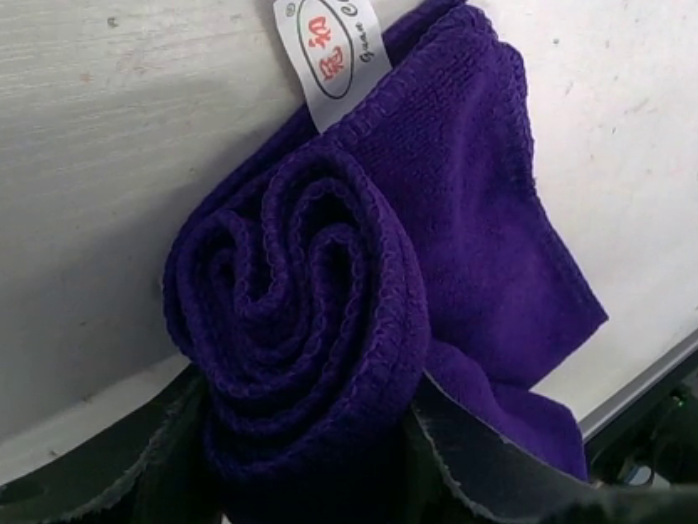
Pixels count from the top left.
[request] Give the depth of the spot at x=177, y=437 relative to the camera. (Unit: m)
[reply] Approximately 0.092m
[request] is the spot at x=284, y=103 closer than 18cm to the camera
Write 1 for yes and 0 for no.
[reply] 1
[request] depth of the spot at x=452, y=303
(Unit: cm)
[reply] Approximately 17.4cm
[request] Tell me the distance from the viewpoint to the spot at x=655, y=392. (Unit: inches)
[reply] Approximately 18.1in
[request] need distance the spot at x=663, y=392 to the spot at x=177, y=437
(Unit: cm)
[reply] Approximately 45.3cm
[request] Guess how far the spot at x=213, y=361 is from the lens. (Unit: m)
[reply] Approximately 0.114m
